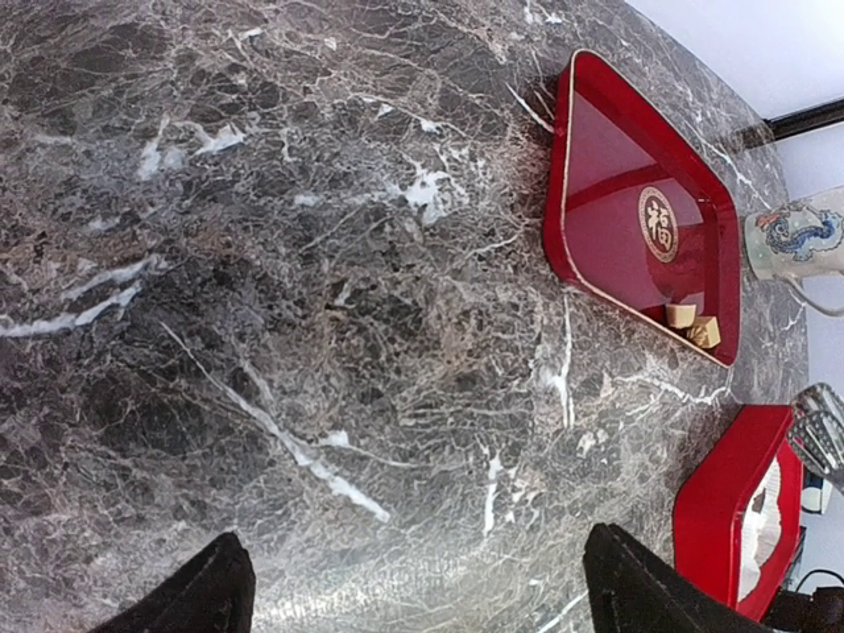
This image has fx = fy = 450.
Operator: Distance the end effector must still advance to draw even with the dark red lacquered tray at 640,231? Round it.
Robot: approx. 21 centimetres
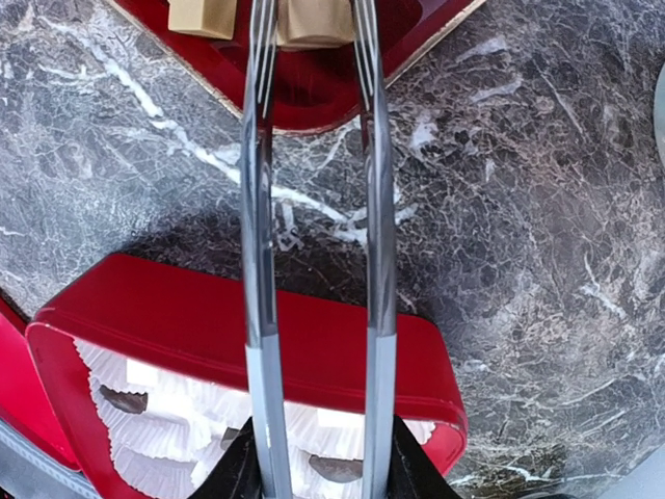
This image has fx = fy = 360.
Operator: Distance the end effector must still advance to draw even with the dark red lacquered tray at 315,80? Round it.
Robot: approx. 7 centimetres
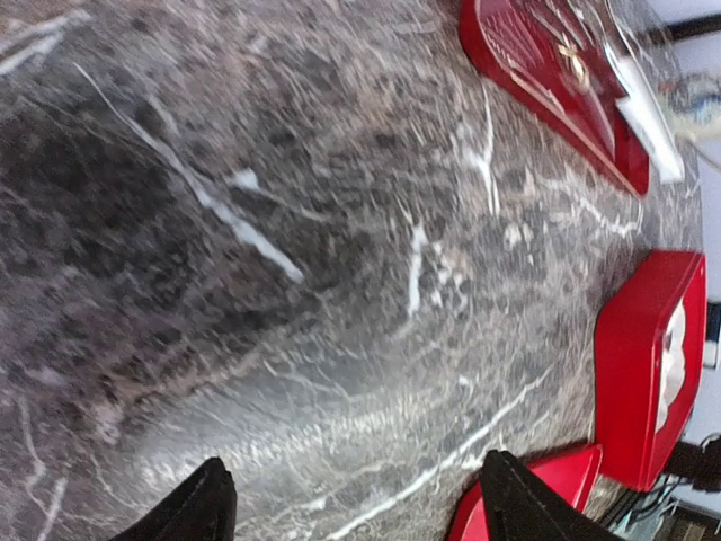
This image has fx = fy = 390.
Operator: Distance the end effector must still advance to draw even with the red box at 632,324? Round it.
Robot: approx. 14 centimetres
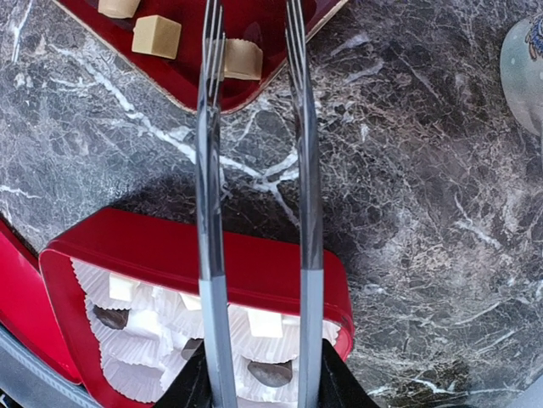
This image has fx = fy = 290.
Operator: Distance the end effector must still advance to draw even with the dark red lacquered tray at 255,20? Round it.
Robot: approx. 10 centimetres
